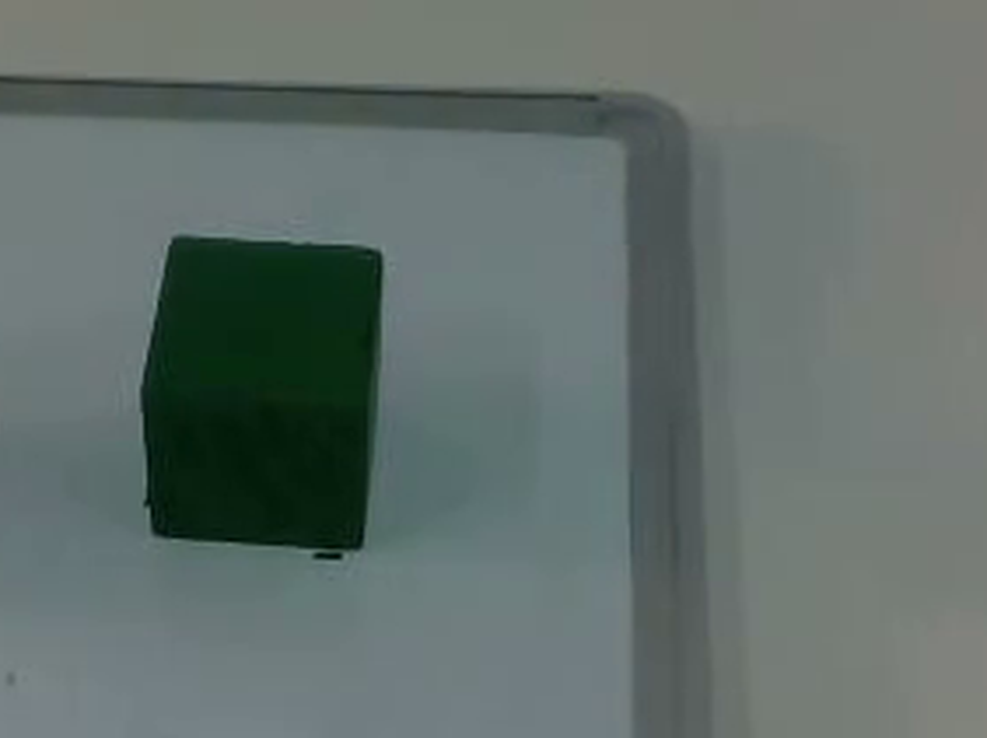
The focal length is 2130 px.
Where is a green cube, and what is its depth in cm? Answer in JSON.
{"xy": [267, 327], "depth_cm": 46.2}
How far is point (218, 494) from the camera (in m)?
0.475
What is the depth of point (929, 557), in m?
0.482
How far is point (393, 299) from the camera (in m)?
0.540
